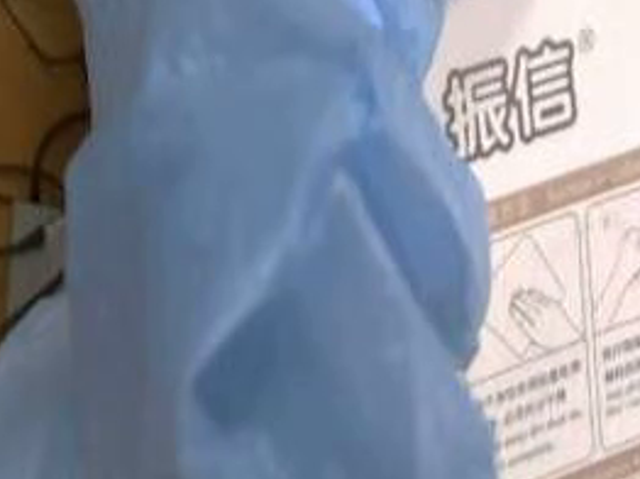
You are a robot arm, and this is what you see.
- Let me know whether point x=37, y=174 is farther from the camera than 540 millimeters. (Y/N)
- Y
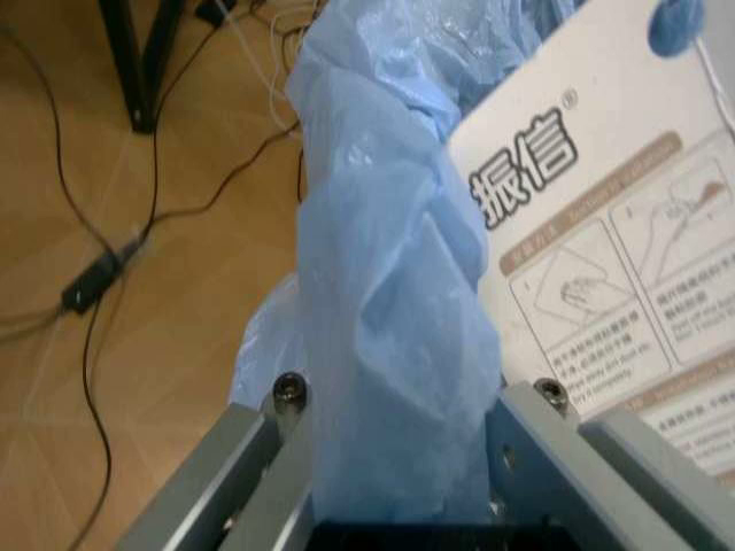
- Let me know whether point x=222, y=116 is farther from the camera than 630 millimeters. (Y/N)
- Y
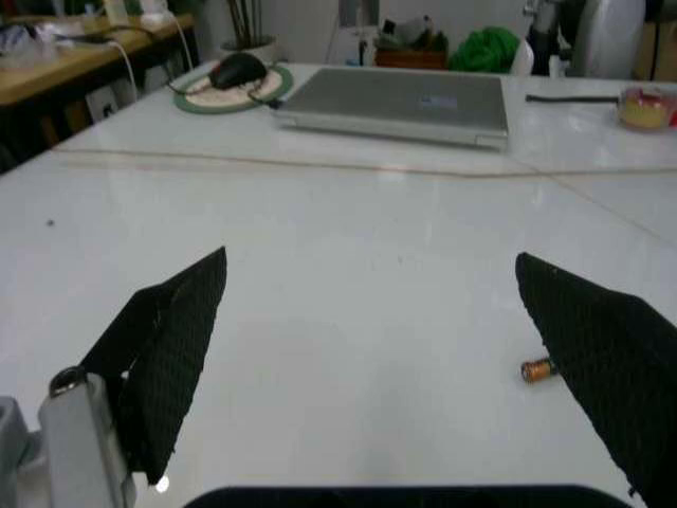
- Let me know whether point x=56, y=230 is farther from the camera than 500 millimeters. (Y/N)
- N
